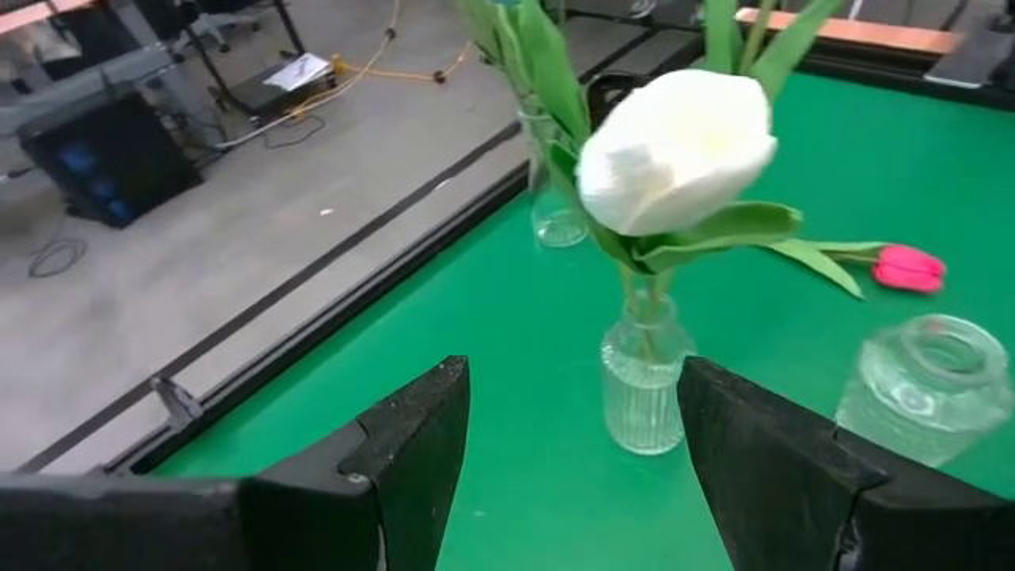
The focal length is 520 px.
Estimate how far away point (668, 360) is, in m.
0.301
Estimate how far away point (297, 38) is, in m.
3.169
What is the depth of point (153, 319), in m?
1.945
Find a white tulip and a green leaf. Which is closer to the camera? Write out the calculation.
White tulip: at (677, 151), depth ≈ 8.8 cm
Green leaf: at (822, 262), depth ≈ 44.7 cm
Comparison: 8.8 < 44.7
Closer to the camera: white tulip
